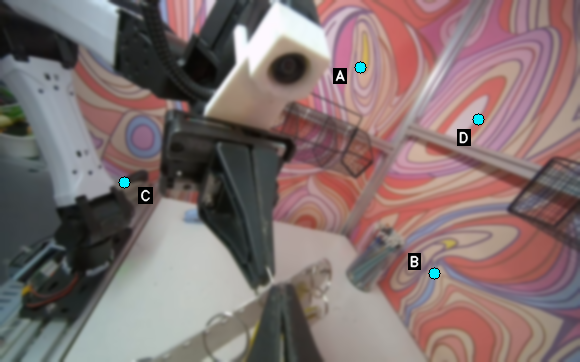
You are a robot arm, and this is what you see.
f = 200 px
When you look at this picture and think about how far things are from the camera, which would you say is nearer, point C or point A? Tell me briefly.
point C
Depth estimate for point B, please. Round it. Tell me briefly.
55 cm.
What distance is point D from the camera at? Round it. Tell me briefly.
55 cm or so.
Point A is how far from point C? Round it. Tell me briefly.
roughly 75 cm
